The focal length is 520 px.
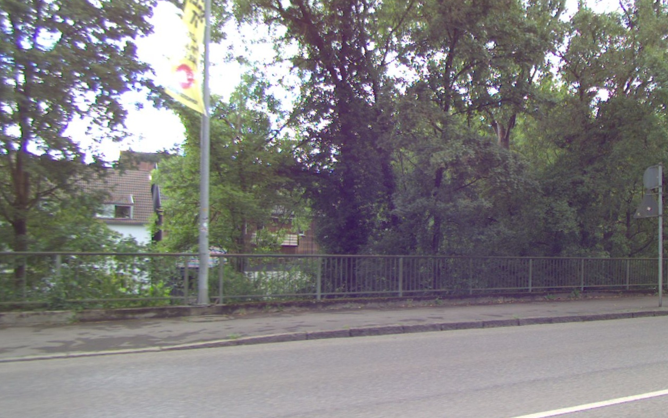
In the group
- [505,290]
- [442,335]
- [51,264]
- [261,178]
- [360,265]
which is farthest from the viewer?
[261,178]

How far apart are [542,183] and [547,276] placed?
9.13ft

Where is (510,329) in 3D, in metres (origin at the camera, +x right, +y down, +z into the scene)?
(3.25, 2.14, 9.20)

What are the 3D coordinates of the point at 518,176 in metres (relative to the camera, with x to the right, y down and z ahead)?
(5.03, -0.85, 13.80)

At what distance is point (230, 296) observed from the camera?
12262 mm

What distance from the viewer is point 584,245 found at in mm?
18488

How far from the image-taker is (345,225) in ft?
58.9

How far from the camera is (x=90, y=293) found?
1146cm

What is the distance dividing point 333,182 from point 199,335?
10.4 metres

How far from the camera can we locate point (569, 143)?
1612cm

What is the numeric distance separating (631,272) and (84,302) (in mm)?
15680

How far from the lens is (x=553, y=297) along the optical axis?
14.0 metres

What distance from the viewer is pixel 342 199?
1765 cm

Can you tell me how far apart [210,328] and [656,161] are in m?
11.7

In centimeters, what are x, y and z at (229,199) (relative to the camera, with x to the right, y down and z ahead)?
(-240, -20, 1284)

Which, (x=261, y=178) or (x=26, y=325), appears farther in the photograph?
(x=261, y=178)

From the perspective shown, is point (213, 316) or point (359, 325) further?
point (213, 316)

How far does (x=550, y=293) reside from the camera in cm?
1439

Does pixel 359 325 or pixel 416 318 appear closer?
pixel 359 325

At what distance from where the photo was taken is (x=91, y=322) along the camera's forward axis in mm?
9475

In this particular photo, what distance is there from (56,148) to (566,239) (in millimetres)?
14080

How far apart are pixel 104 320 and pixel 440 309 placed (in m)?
6.46

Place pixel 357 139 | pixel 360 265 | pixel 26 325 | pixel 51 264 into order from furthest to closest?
pixel 357 139 → pixel 360 265 → pixel 51 264 → pixel 26 325
